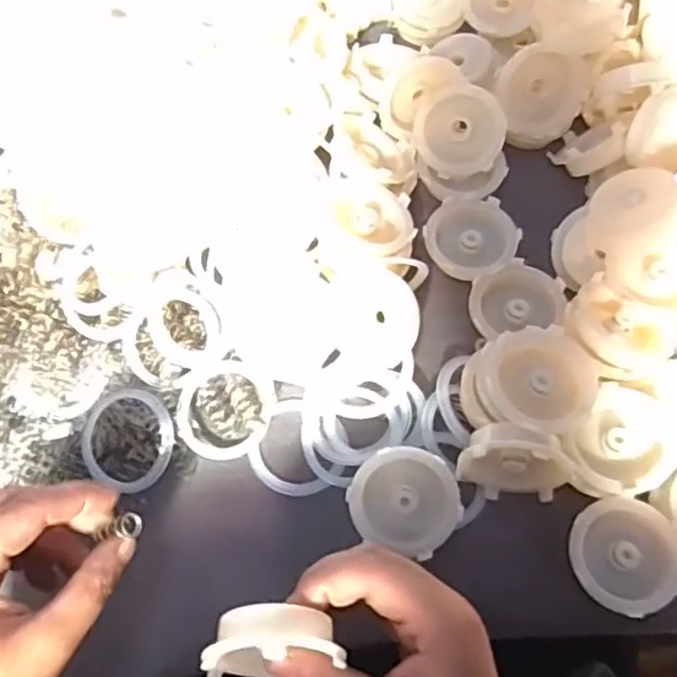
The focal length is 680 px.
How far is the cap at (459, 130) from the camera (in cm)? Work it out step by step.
Edge pixels: (459, 83), (459, 178)
Physical span ≈ 5.9 cm
Span in the image = 178 − 83 = 95 px
Distance = focal length × physical span ÷ span in the image = 680 × 5.9 ÷ 95 = 42.2 cm
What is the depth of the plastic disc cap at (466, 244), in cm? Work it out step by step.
Edge pixels: (422, 237), (521, 237)
Physical span ≈ 6.0 cm
Span in the image = 521 − 422 = 99 px
Distance = focal length × physical span ÷ span in the image = 680 × 6.0 ÷ 99 = 41.2 cm
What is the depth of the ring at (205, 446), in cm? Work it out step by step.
Edge pixels: (225, 360), (225, 461)
Physical span ≈ 5.6 cm
Span in the image = 461 − 360 = 101 px
Distance = focal length × physical span ÷ span in the image = 680 × 5.6 ÷ 101 = 37.7 cm
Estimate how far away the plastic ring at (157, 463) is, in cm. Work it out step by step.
Edge pixels: (127, 388), (127, 494)
Physical span ≈ 5.8 cm
Span in the image = 494 − 388 = 106 px
Distance = focal length × physical span ÷ span in the image = 680 × 5.8 ÷ 106 = 37.2 cm
